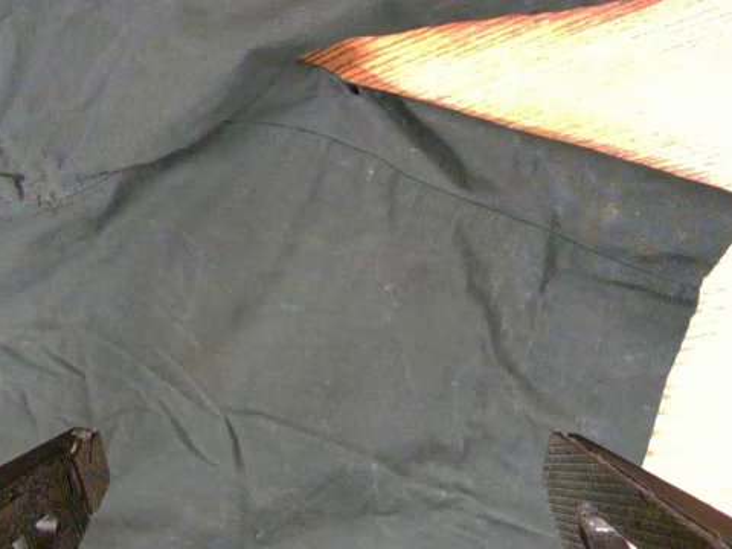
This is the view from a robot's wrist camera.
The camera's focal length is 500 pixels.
point (185, 125) observed depth: 23.2 centimeters.
camera range to point (711, 217): 18.5 centimeters.
point (243, 220) observed depth: 23.3 centimeters.
point (626, 109) distance from lens: 18.6 centimeters.
point (626, 109) to point (185, 125) dist: 18.7 centimeters.
distant one of point (522, 362), point (46, 127): Point (46, 127).
Euclidean point (549, 221)–point (522, 362): 5.9 centimeters.
point (549, 221) observed depth: 19.9 centimeters.
